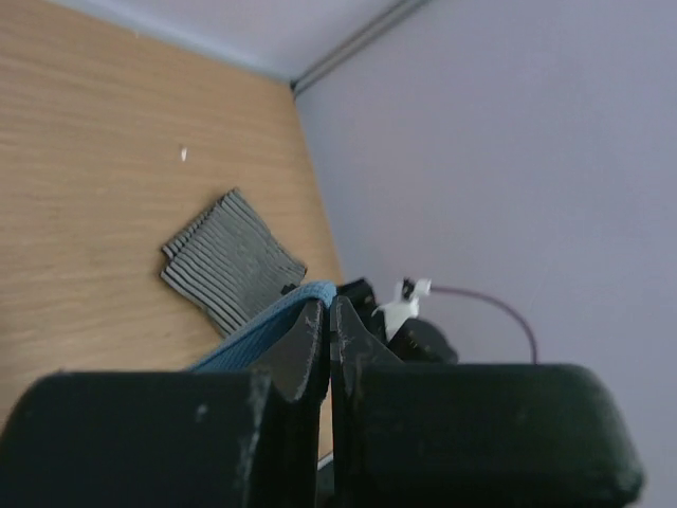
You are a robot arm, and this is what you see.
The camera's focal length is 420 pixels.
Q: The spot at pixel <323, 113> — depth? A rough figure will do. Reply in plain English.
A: About 887 millimeters from the camera.
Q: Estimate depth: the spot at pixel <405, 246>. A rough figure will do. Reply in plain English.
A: 790 millimeters from the camera.
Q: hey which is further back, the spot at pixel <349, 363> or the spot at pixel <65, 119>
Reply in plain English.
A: The spot at pixel <65, 119> is farther.
